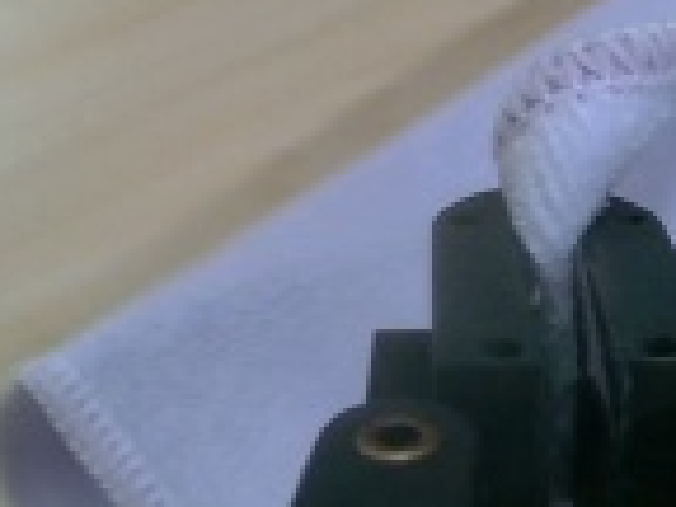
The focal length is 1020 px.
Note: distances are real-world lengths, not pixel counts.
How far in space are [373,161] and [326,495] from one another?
0.20 meters

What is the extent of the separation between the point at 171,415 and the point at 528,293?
0.14 m

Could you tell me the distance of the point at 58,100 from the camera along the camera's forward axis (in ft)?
0.89

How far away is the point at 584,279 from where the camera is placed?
0.09 m

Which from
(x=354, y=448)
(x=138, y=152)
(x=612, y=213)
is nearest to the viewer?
(x=354, y=448)

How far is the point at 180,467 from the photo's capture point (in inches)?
8.15

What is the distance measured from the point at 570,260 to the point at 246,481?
4.80 inches

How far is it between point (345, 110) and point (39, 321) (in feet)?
0.34

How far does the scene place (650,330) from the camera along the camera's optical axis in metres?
0.08

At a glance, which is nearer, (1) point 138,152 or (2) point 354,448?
(2) point 354,448

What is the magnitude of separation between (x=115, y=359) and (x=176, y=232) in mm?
41

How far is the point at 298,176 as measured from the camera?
26.9cm

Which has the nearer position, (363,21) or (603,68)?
(603,68)

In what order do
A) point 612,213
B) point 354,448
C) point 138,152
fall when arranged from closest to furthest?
point 354,448 < point 612,213 < point 138,152

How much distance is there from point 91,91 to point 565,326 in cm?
20.5

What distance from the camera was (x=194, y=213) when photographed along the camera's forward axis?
0.835 feet

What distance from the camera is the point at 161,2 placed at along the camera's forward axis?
30.3 centimetres

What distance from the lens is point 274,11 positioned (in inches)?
12.19

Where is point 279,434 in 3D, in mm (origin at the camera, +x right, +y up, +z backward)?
(-12, -37, -216)

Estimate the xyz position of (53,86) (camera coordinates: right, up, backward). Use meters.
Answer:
(-0.074, 0.044, -0.275)

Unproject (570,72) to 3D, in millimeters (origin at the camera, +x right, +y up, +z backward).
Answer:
(27, 21, -115)

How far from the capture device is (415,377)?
3.41 inches
